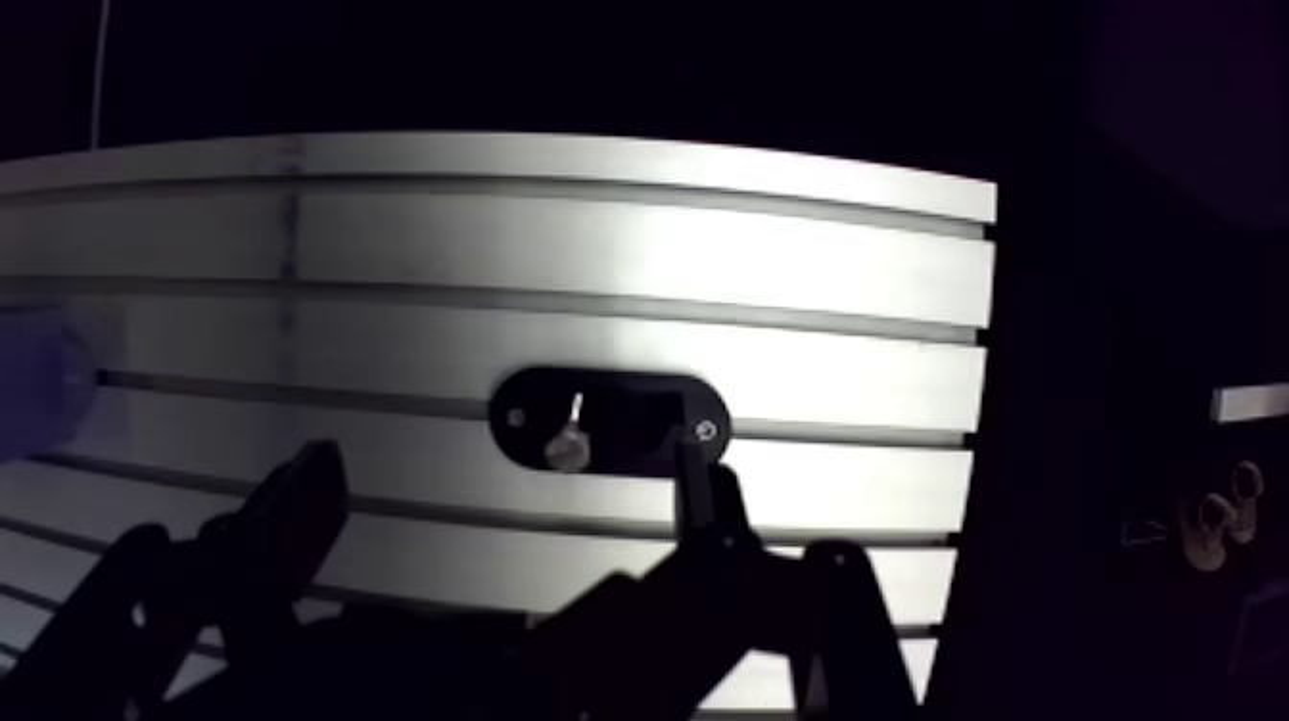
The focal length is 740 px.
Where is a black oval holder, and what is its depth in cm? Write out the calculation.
Pixel: (647, 409)
Edges: (489, 415), (732, 430)
Size in the image = √((732 − 489)² + (430 − 415)²) = 243 px
Physical size ≈ 10.4 cm
Distance = focal length × physical size / size in the image = 740 × 10.4 / 243 = 31.7 cm
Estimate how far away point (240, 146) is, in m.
0.306
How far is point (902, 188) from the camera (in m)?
0.311
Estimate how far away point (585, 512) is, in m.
0.329
